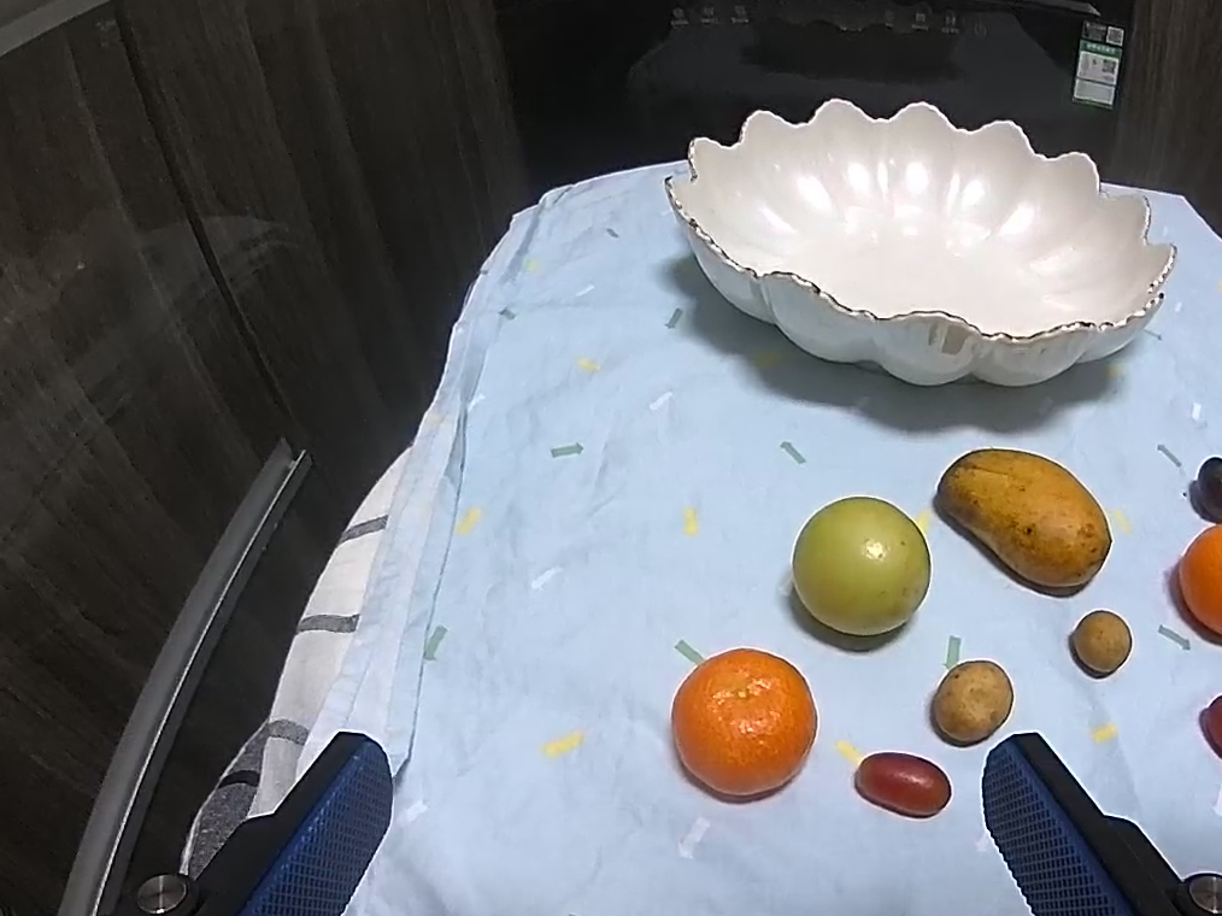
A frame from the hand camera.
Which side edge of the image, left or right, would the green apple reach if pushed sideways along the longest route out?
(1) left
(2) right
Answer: 1
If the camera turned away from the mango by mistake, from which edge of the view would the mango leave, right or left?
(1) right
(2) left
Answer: 1
